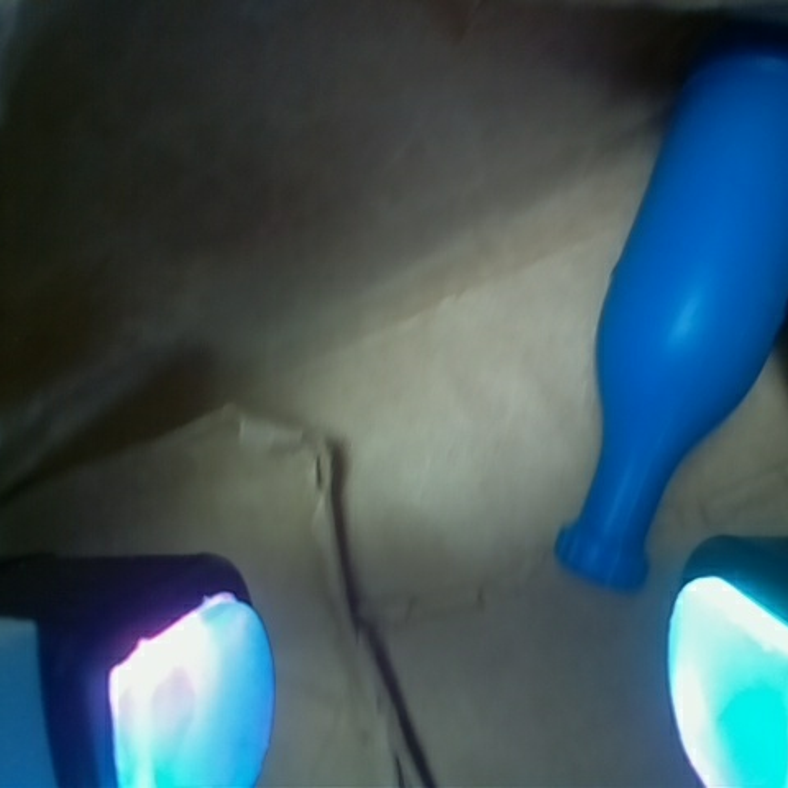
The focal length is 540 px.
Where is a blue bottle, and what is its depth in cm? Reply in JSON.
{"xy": [719, 281], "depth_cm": 9.4}
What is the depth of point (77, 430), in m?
0.126
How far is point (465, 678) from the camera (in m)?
0.115
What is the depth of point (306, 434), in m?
0.122
